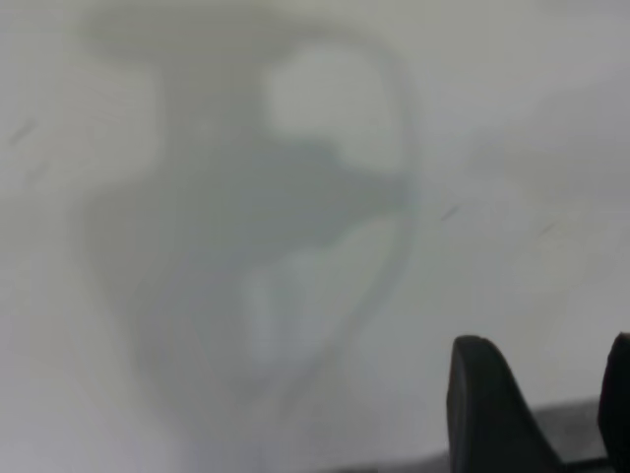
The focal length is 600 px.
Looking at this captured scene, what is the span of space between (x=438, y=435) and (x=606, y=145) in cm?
19.6

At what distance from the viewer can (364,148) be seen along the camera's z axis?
315 millimetres

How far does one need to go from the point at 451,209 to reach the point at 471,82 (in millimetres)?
68

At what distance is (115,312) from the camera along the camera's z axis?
323 millimetres

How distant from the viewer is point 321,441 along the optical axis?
36.4 centimetres

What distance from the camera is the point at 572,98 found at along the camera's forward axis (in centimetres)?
32.4

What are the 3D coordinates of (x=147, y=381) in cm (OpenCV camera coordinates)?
(-9.7, 7.7, 33.8)

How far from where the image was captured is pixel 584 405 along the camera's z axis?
38.2 cm

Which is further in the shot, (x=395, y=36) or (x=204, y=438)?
(x=204, y=438)

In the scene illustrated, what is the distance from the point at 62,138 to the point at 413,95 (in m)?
0.175

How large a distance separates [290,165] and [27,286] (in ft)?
0.488

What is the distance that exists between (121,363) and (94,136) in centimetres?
12.3

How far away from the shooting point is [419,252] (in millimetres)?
337

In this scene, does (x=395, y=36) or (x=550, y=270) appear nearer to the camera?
(x=395, y=36)

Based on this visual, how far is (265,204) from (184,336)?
0.087 meters

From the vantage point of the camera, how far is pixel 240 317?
33.4 centimetres

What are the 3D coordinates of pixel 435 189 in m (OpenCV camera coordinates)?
(0.062, -0.029, 0.328)

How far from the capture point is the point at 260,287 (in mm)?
330

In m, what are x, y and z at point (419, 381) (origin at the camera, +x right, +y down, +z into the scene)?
(0.059, 0.083, 0.361)

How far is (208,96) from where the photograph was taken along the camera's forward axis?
29.7 centimetres
